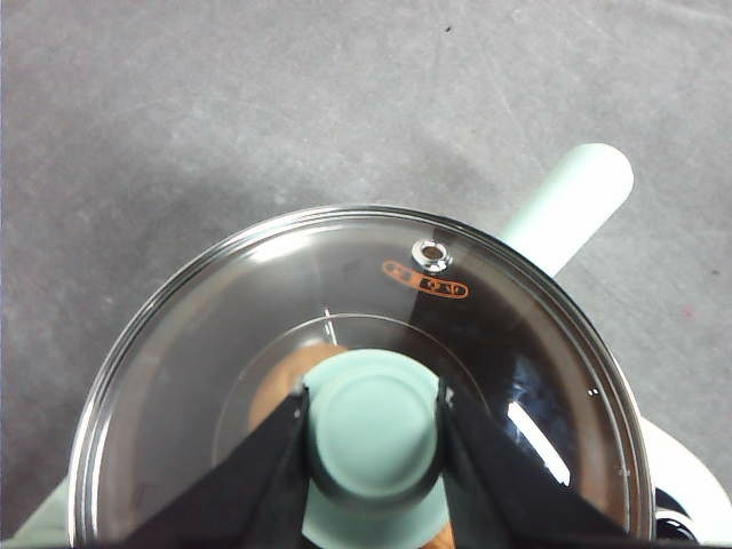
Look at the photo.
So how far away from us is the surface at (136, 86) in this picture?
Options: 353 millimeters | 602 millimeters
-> 353 millimeters
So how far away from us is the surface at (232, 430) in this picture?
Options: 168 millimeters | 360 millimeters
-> 168 millimeters
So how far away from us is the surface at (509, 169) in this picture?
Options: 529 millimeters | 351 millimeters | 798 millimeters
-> 351 millimeters
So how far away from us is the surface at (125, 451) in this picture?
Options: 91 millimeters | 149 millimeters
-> 149 millimeters
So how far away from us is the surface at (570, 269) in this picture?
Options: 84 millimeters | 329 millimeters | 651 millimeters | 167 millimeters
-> 329 millimeters
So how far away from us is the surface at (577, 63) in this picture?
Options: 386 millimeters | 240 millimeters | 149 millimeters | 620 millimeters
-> 386 millimeters
